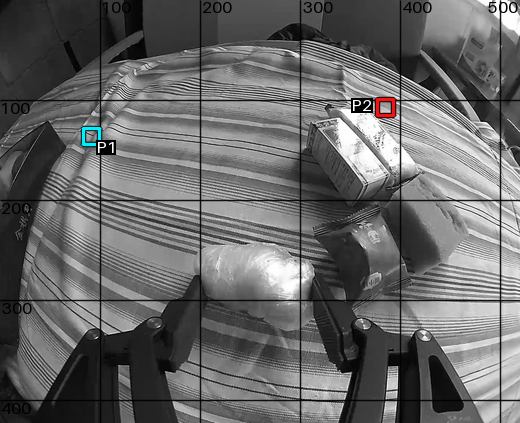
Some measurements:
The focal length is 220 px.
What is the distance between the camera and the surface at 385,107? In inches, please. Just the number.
9.0
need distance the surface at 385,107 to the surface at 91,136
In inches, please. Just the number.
15.2
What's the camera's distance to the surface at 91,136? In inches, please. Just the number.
8.4
